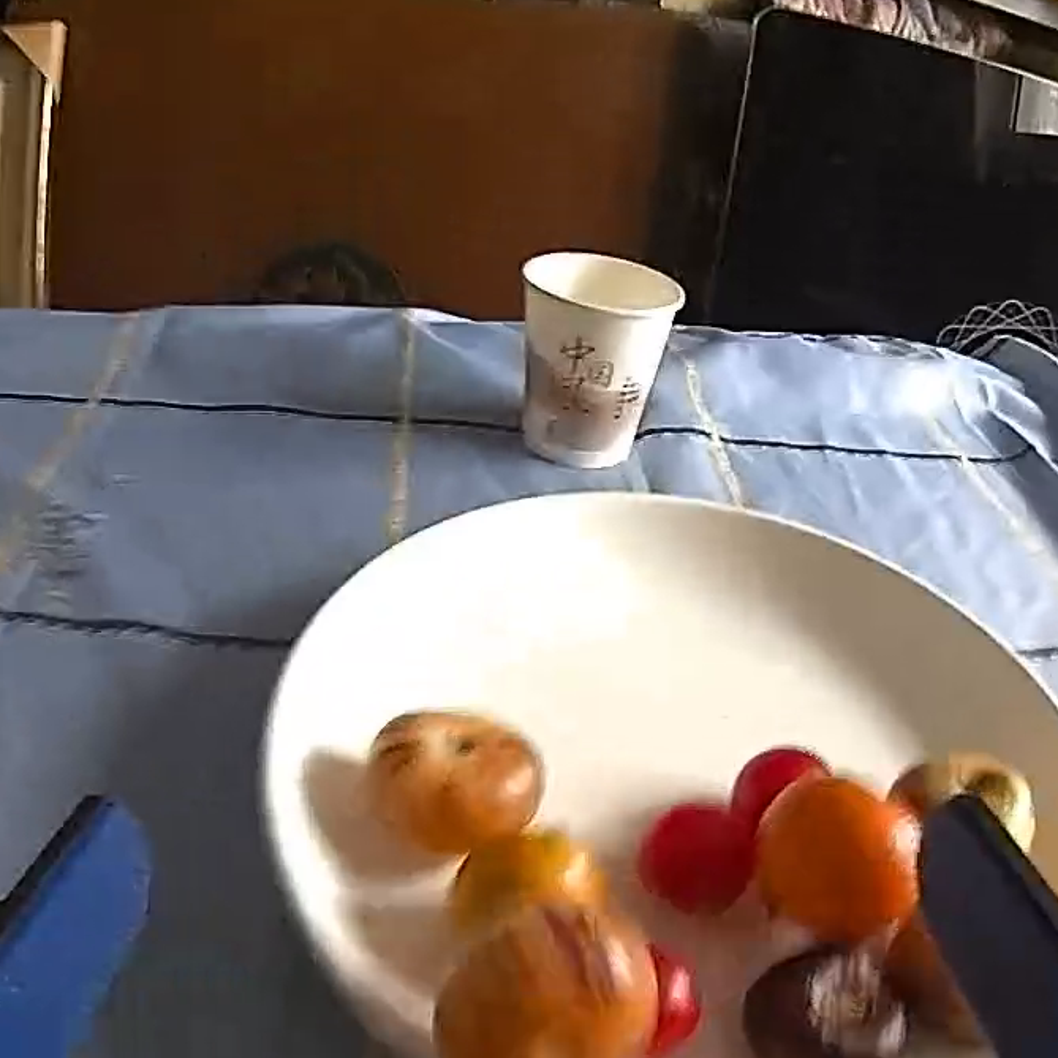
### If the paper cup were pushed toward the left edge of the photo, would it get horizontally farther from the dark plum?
Yes.

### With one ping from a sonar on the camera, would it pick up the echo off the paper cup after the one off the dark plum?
Yes.

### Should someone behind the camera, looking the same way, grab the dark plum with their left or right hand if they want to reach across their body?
Left.

